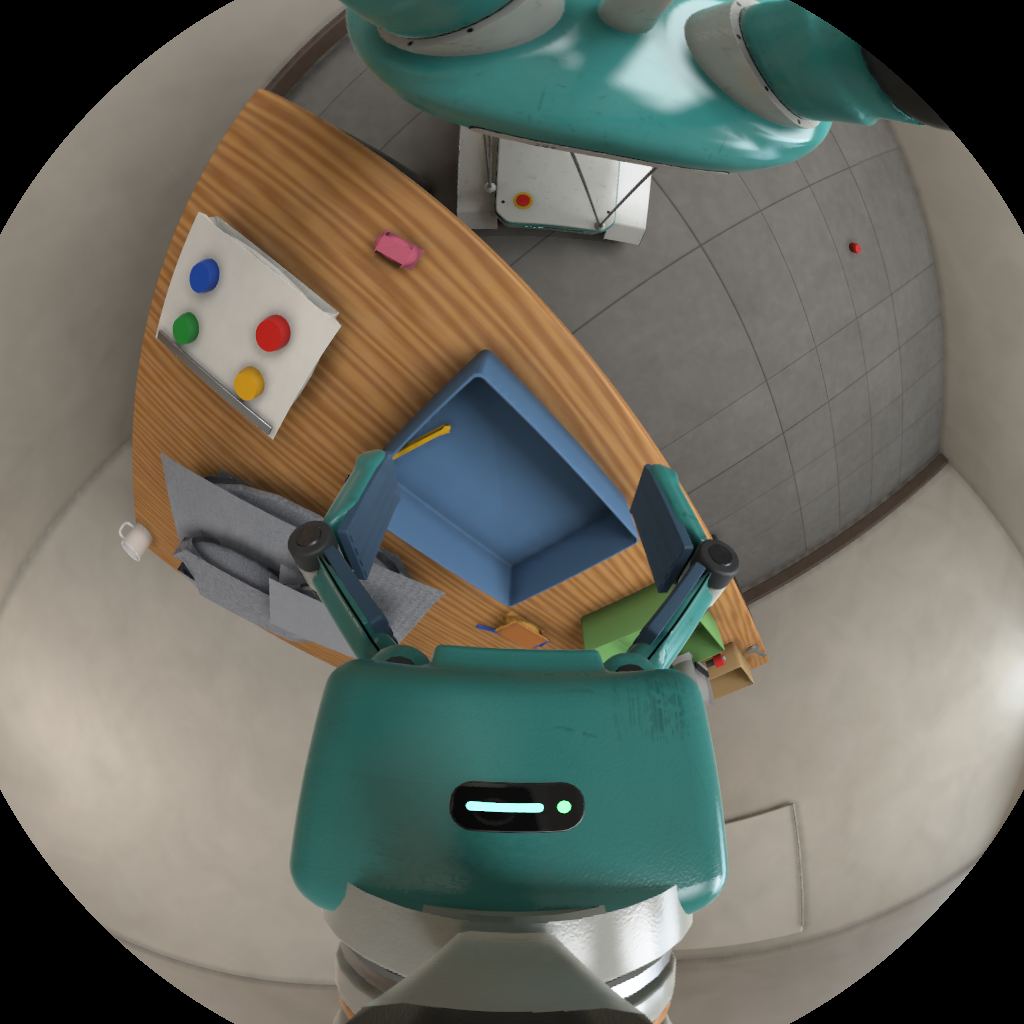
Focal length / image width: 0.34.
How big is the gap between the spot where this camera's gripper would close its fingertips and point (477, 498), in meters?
0.448

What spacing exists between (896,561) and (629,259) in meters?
2.266

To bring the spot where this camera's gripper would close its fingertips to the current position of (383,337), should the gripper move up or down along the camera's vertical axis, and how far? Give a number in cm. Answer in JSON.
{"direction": "up", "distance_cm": 21.7}

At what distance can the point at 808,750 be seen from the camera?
108.1 centimetres

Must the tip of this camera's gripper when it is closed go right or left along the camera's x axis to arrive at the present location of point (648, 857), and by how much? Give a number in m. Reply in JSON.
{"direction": "right", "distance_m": 0.017}

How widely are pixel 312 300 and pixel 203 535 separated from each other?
0.564m

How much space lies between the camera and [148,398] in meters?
0.415

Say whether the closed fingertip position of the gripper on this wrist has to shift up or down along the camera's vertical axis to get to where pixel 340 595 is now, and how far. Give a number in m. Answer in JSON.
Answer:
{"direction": "down", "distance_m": 0.033}

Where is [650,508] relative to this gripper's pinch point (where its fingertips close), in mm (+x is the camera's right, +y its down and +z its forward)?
(48, 11, -15)

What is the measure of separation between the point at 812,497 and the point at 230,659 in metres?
3.058

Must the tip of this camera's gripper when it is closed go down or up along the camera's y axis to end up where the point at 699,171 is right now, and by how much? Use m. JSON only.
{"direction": "up", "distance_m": 0.338}

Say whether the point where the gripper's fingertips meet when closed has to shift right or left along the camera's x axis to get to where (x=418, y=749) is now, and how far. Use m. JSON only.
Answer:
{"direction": "left", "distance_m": 0.016}

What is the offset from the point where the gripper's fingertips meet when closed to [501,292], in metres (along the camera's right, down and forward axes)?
(-0.015, -0.251, 0.230)

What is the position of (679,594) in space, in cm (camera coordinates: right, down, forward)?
(4.4, 2.2, 8.3)

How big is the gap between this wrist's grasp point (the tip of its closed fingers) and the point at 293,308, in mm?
393

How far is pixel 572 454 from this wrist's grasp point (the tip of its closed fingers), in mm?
320

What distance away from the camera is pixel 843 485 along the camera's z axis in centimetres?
137.7

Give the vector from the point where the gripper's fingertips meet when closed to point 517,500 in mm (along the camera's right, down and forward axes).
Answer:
(7, -6, 445)

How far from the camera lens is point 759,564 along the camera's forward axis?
5.986ft

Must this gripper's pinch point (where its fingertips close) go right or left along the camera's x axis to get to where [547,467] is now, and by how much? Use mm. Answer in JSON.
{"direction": "right", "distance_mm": 52}
